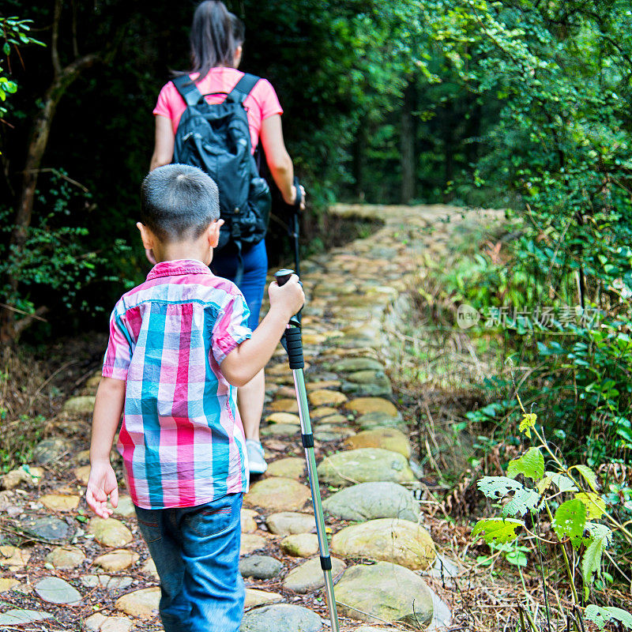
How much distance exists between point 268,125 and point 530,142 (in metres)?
1.64

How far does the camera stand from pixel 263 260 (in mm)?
2896

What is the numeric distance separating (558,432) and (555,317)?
109cm

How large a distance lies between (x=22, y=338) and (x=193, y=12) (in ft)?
9.44

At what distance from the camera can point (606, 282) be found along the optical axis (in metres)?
3.07

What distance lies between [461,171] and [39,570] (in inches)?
131

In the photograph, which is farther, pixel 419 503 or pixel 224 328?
pixel 419 503

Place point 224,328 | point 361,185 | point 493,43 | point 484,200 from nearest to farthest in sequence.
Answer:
point 224,328
point 493,43
point 484,200
point 361,185

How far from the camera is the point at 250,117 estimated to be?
276cm

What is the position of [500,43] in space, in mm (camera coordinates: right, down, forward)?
(844, -1245, 3006)

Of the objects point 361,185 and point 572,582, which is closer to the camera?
point 572,582

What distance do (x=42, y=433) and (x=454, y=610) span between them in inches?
90.3

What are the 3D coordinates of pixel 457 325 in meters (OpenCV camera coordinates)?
(1.25, 0.09, 5.84)

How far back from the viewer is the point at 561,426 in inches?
121

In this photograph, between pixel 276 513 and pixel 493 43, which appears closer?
pixel 276 513

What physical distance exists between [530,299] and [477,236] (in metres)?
2.59

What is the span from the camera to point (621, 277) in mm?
2971

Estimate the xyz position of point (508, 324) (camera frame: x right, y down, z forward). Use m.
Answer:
(0.95, 0.04, 3.25)

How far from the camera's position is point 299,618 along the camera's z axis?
2.07 metres

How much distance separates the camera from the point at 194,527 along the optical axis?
5.38ft

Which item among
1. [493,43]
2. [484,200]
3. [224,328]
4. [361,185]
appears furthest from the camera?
[361,185]

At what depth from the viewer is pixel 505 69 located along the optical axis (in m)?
3.23

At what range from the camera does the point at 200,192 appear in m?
1.73
